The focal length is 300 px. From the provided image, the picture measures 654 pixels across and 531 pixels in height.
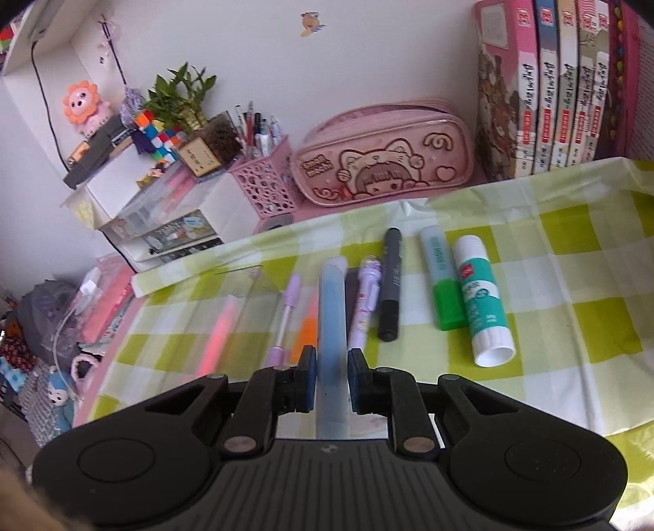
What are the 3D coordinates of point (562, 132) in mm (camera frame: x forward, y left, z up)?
(180, -201, 130)

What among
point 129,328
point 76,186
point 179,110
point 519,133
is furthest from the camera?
point 129,328

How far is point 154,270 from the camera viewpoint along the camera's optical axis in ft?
1.362

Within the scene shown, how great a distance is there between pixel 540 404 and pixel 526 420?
0.141 meters

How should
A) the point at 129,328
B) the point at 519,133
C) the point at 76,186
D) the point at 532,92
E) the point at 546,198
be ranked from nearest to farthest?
the point at 532,92, the point at 519,133, the point at 546,198, the point at 76,186, the point at 129,328

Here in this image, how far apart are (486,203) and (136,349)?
0.489 m

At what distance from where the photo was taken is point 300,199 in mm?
453

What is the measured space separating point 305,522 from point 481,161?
42.3cm

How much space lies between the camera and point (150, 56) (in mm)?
316

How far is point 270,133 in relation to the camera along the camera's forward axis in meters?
0.379

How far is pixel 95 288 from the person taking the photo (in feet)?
1.995

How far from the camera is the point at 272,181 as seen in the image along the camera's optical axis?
41.3cm

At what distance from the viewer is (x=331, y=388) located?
129mm

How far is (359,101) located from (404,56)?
0.299 ft

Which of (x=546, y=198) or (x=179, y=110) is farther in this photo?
(x=179, y=110)

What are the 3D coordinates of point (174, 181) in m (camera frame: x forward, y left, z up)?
(0.401, 0.234, 0.155)

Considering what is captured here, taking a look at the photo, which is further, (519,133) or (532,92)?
(519,133)

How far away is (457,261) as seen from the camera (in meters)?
0.242

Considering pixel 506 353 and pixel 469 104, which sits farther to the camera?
pixel 469 104

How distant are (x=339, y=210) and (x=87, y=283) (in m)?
0.667

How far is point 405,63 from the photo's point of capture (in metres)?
0.308

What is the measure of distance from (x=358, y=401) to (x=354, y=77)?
39.5 centimetres

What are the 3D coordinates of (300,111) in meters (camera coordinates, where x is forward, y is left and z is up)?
(0.388, 0.040, 0.248)
